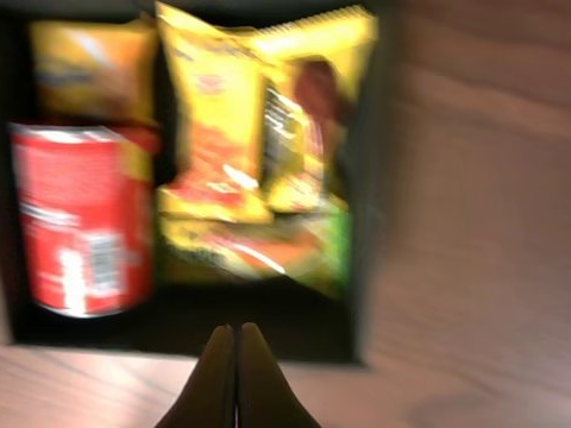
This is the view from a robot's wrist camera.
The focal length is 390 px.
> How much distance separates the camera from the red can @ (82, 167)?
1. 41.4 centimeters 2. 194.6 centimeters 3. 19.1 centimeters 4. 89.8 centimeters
3
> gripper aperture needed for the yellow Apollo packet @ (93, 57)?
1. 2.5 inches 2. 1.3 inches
1
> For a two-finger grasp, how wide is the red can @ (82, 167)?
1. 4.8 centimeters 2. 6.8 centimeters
2
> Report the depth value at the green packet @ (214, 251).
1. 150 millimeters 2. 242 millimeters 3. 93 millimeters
2
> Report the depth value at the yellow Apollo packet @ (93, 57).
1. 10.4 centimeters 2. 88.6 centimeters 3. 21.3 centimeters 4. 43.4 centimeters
3
